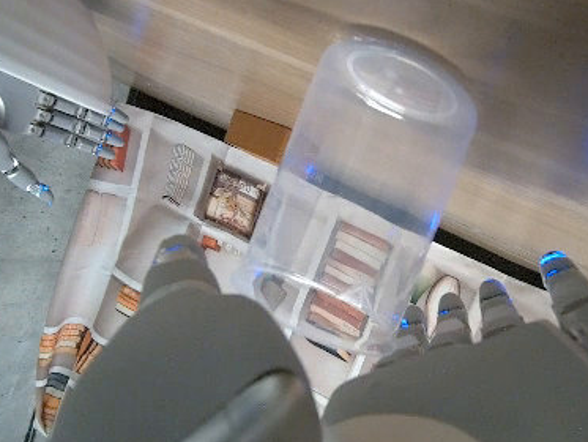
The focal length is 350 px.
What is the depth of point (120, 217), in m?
0.887
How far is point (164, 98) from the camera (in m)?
0.749
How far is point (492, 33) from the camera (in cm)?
9.2
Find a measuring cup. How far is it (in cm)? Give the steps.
Position in the image: (366, 163)
Edge pixels: (281, 164), (435, 228)
Size in pixels = √((435 - 281)² + (228 - 164)²) = 167 px
True size ≈ 6.8 cm
Depth = focal length × true size / size in pixels = 350 × 6.8 / 167 = 14.3 cm
